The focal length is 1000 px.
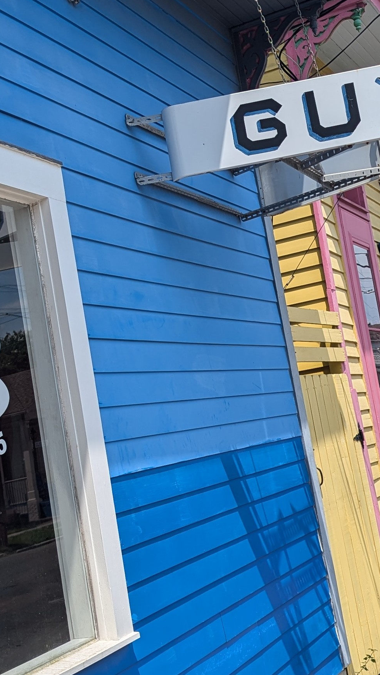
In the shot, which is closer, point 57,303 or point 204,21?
point 57,303

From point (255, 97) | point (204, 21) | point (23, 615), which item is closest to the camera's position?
point (23, 615)

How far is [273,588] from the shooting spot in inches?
219

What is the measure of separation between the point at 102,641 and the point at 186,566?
35.2 inches

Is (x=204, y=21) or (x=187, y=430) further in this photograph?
(x=204, y=21)

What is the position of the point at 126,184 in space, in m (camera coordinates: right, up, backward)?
(-0.30, 0.72, -4.73)

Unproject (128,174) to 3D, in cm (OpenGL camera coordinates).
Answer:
(-29, 77, -478)

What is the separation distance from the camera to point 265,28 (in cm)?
637

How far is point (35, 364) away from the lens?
379cm

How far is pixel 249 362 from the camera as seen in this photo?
5.87 metres

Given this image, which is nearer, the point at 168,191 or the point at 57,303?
the point at 57,303

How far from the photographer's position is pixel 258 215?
241 inches

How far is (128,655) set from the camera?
12.8 feet

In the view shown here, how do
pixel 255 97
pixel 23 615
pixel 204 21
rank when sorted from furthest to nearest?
1. pixel 204 21
2. pixel 255 97
3. pixel 23 615

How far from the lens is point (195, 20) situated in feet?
20.1

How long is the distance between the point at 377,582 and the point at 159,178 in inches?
154

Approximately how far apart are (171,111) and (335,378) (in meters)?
3.23

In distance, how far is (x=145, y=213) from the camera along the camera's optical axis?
4889 millimetres

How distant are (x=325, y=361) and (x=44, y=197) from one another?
389cm

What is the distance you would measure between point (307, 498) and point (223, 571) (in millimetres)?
1555

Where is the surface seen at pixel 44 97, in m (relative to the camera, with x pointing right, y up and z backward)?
(-0.60, 0.98, -4.12)

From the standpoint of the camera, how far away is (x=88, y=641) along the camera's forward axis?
12.2 ft

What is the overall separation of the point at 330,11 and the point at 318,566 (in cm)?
373
